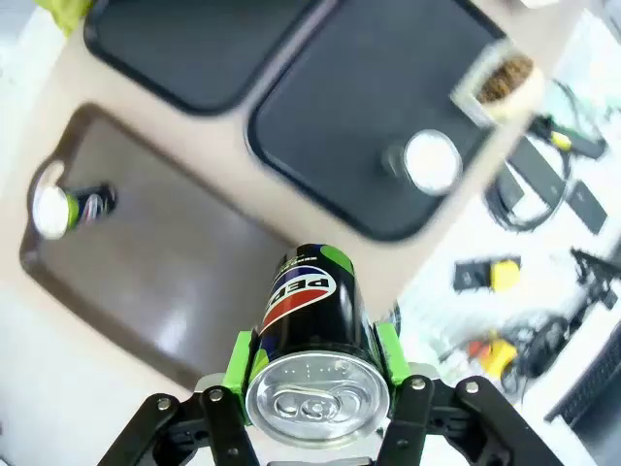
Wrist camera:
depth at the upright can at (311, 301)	15.2 cm.
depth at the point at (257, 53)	37.1 cm.
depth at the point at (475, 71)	37.8 cm.
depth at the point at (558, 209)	60.1 cm.
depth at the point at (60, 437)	58.0 cm.
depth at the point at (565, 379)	66.5 cm.
